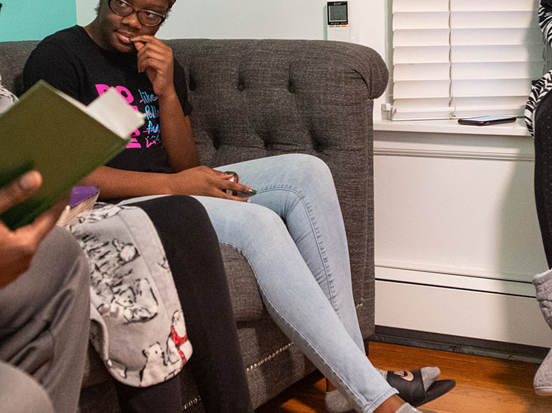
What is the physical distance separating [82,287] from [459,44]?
5.91 ft

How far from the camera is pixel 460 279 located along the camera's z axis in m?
2.83

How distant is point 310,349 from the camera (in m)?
2.04

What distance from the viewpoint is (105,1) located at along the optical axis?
7.52 ft

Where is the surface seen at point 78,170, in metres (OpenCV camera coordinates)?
(-0.21, -0.04, 1.08)

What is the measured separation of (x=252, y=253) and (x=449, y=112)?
42.5 inches

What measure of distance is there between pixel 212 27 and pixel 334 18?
0.40 m

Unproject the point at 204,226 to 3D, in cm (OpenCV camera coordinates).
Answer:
(-13, 3, 181)

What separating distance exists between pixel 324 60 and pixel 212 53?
12.7 inches

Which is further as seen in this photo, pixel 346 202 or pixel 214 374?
pixel 346 202

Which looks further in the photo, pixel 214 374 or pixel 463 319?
pixel 463 319

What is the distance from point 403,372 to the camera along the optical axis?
2456 mm

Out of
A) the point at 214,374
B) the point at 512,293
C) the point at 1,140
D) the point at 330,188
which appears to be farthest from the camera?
the point at 512,293

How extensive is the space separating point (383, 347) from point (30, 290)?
1.77m

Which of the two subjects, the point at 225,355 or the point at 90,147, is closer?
the point at 90,147

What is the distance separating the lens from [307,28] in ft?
9.62

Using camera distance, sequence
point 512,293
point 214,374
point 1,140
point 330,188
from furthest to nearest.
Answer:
point 512,293
point 330,188
point 214,374
point 1,140

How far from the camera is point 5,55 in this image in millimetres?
2395

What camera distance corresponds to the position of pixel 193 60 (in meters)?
2.68

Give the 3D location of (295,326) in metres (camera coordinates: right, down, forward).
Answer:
(0.03, 0.23, 2.04)

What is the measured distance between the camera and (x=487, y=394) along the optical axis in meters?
2.53

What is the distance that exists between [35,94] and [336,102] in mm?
1603

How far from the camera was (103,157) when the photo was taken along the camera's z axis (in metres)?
1.09
